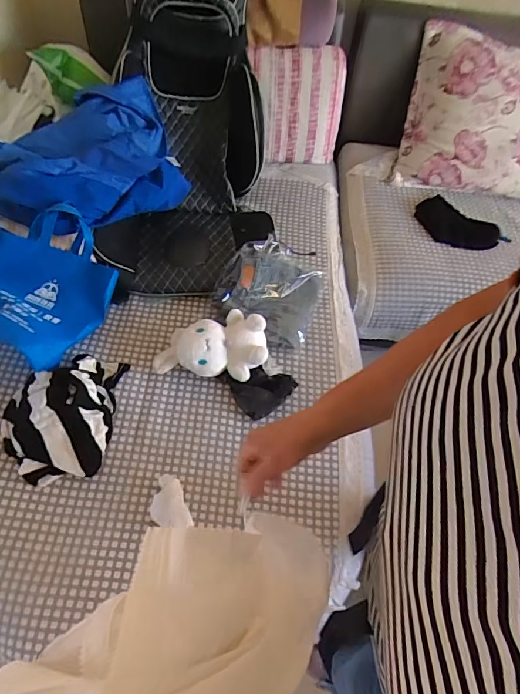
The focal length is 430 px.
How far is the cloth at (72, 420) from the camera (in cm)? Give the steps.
Edges: (80, 354), (80, 478)
Actual span ~ 30.6 cm
Span in pixels = 478 - 354 = 124 px
Distance from the camera = focal length * actual span / span in pixels = 430 * 30.6 / 124 = 106.1 cm
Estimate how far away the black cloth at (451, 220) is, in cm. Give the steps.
Edges: (415, 205), (494, 247)
Actual span ~ 31.0 cm
Span in pixels = sqrt((494 - 415)**2 + (247 - 205)**2) = 89 px
Distance from the camera = focal length * actual span / span in pixels = 430 * 31.0 / 89 = 149.8 cm
